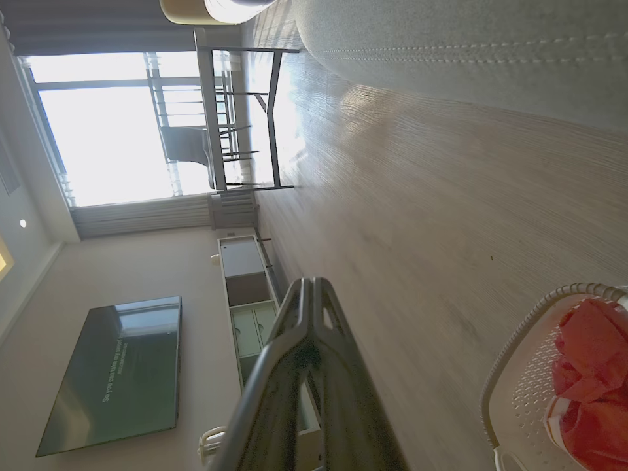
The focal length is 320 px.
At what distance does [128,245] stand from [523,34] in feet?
12.507

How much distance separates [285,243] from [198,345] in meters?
0.968

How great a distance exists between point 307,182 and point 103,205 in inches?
108.36

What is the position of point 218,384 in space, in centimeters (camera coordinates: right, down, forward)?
(-61.1, 95.7, 207.0)

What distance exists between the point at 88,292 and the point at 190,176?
1.524 m

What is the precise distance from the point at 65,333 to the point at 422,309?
106.72 inches

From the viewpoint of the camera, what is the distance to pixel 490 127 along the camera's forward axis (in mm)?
566

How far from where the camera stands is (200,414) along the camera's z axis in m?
1.908

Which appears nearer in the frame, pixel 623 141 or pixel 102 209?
pixel 623 141

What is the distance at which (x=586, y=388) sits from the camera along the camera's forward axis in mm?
368

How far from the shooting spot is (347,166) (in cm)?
118.5

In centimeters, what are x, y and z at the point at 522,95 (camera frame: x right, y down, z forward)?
(11.8, -7.9, 18.2)

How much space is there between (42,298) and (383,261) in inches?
120.06

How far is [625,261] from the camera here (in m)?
0.389

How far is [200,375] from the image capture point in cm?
212.4

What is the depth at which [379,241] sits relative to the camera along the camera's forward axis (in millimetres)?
1023

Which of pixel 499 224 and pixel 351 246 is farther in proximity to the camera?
pixel 351 246

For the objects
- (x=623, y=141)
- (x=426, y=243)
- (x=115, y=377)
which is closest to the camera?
(x=623, y=141)

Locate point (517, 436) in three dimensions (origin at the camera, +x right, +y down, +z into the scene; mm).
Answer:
(268, 264, 422)

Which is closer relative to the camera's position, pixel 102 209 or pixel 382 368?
pixel 382 368

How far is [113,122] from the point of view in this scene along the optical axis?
10.468ft

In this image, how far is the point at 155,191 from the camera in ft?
11.680

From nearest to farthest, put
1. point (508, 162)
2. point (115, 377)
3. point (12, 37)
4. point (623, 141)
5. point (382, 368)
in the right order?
point (623, 141)
point (508, 162)
point (382, 368)
point (115, 377)
point (12, 37)
